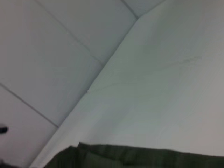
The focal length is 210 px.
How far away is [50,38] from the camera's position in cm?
100.2

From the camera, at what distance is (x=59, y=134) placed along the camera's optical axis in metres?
0.87

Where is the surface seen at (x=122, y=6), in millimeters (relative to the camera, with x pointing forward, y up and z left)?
(1246, 460, -48)

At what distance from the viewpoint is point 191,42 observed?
22.64 inches

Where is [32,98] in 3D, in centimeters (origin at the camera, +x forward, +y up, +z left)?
(91.0, -5.8, 34.8)

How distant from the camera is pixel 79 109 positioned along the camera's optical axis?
0.91 m

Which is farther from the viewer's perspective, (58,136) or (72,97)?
(72,97)

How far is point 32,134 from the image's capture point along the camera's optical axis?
34.98 inches

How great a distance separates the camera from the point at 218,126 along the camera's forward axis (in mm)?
317

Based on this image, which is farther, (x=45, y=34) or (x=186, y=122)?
(x=45, y=34)

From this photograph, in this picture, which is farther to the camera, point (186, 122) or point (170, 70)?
point (170, 70)

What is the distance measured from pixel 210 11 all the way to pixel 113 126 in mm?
430

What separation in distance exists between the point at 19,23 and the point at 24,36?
58 millimetres

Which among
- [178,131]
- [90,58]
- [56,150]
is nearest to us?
[178,131]

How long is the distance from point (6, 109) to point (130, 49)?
0.58m

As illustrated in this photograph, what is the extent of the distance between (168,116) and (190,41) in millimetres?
262

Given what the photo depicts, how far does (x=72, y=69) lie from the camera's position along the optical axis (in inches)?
40.79

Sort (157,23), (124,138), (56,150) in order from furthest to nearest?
(157,23) → (56,150) → (124,138)

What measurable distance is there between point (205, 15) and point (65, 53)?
2.126 feet

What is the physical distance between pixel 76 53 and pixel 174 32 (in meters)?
0.52

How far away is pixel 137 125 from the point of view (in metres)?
0.48

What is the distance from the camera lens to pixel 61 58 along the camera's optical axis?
101.3cm

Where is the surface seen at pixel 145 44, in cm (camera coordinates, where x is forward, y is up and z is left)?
(84.7, 16.1, -12.7)
